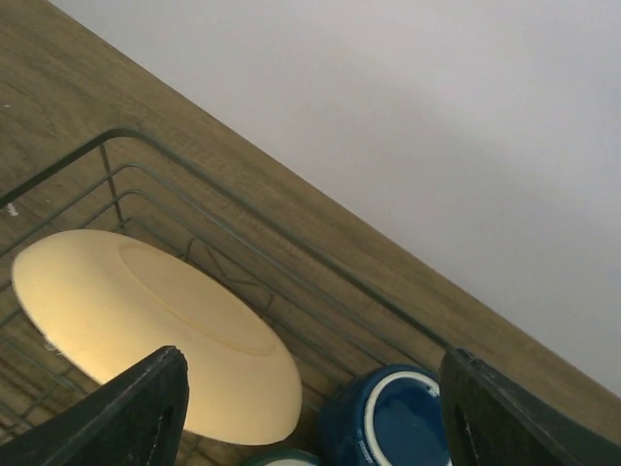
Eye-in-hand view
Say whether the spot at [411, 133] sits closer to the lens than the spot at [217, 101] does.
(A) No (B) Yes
(B) Yes
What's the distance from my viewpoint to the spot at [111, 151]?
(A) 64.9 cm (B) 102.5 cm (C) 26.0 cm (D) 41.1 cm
(D) 41.1 cm
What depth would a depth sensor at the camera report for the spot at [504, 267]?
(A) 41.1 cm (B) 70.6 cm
(A) 41.1 cm
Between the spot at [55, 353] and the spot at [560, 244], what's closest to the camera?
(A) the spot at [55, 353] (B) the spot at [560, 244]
(A) the spot at [55, 353]
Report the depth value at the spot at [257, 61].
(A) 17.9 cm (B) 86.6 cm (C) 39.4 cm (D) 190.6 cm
(C) 39.4 cm
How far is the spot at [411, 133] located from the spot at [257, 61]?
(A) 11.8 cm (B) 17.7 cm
(B) 17.7 cm
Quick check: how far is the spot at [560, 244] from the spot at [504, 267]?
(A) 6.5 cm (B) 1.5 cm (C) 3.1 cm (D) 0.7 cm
(A) 6.5 cm
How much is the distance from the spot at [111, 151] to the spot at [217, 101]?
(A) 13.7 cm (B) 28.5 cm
(A) 13.7 cm
